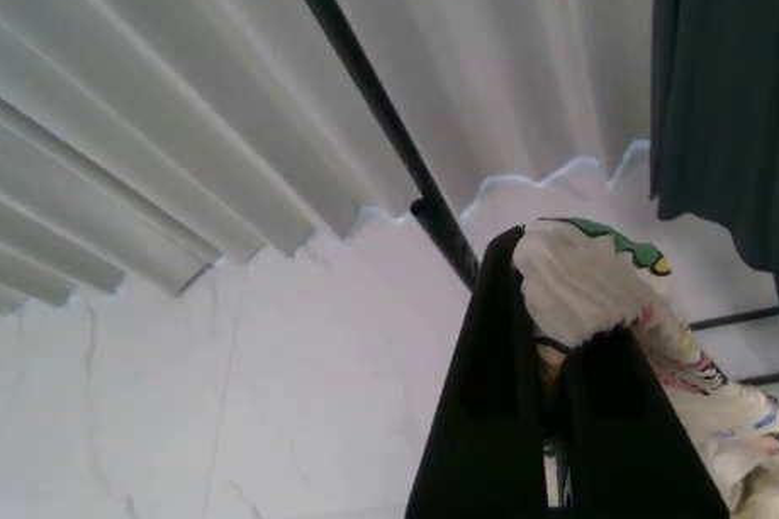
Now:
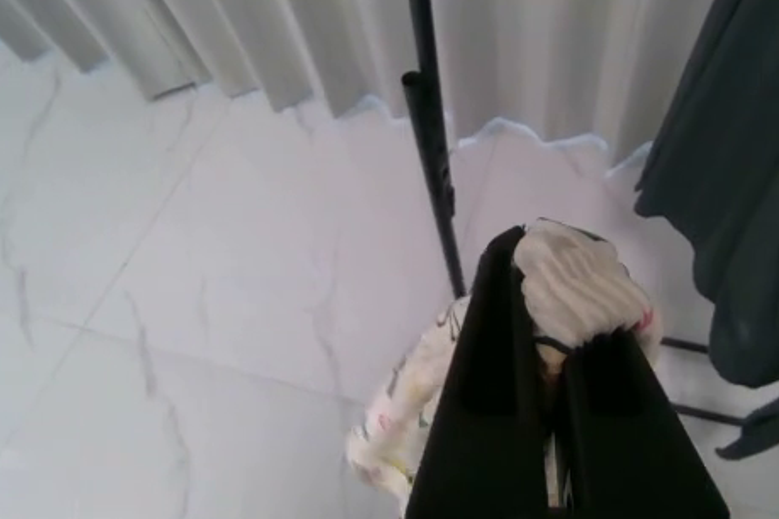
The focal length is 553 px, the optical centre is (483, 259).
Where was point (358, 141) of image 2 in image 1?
[373, 252]
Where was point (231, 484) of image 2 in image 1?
out of view
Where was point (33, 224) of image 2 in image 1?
[119, 450]
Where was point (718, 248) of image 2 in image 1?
[750, 226]
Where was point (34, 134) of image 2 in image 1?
[89, 368]
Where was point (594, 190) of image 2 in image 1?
[604, 206]
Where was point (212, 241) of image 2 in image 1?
[282, 399]
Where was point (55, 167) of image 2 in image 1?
[118, 389]
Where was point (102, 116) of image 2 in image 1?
[141, 326]
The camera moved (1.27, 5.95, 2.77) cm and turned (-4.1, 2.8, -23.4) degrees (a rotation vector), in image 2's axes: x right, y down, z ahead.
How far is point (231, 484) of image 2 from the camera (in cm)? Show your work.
In image 1: out of view, so can't triangulate
Depth by eye ≈ 106.6 cm
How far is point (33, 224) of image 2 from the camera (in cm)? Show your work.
In image 1: (119, 450)
Lens distortion: too large to triangulate
Depth by eye ≈ 137.4 cm
